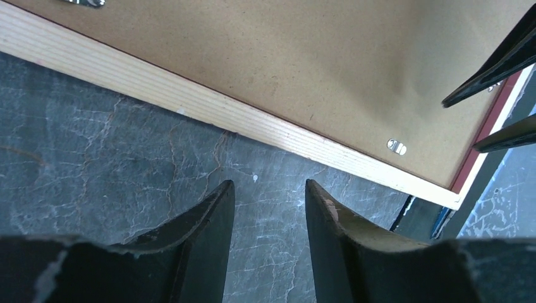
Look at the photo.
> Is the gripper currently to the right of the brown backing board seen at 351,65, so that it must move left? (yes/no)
No
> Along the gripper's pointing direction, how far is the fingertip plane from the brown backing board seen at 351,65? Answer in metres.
Roughly 0.065 m
